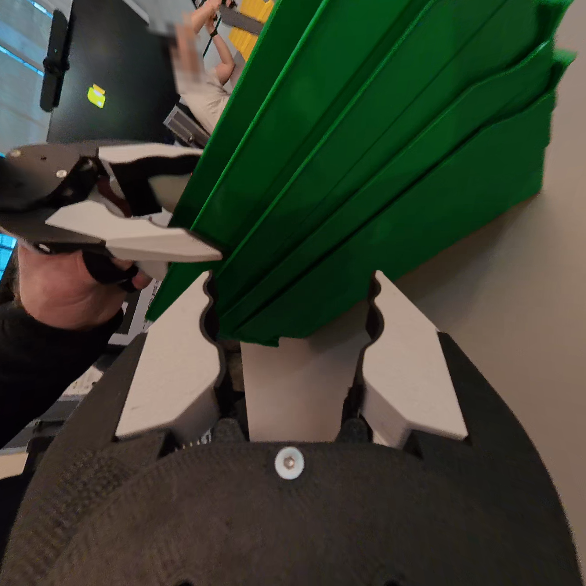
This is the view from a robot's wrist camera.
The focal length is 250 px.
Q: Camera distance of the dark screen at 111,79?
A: 255.8cm
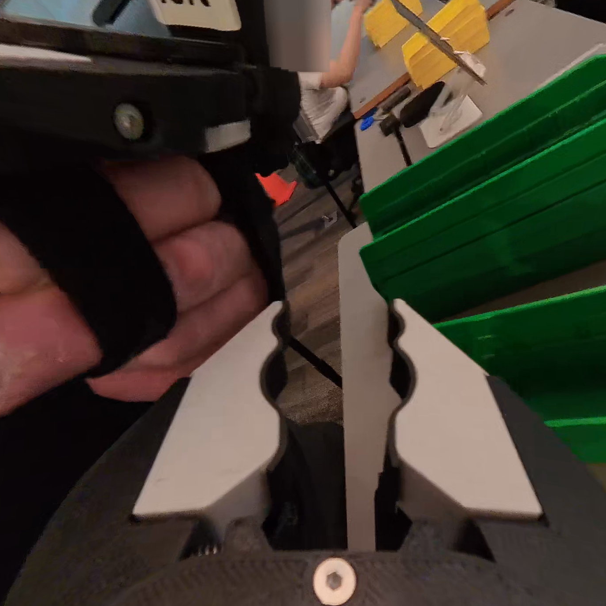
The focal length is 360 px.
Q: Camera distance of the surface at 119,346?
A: 8.9cm
